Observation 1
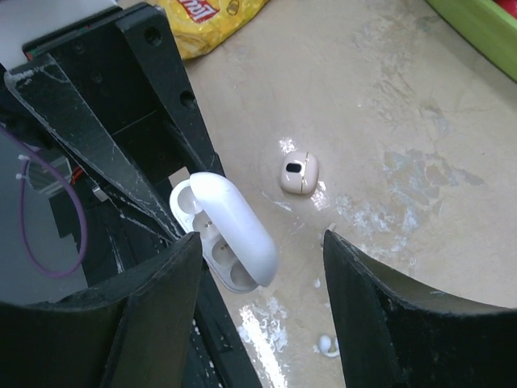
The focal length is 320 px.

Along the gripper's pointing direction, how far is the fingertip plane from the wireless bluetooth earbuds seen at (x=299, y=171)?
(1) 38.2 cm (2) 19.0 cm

2

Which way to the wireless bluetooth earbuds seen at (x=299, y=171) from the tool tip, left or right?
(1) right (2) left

1

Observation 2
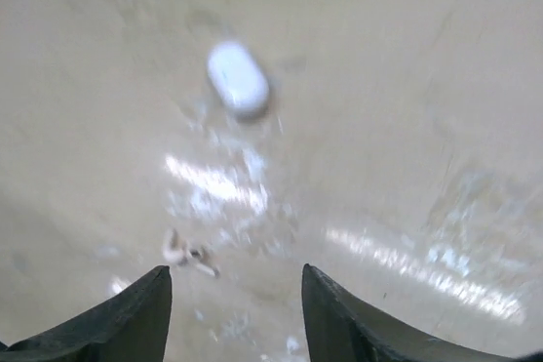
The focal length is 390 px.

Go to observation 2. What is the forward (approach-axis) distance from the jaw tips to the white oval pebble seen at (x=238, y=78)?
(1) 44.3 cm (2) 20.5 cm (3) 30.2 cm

2

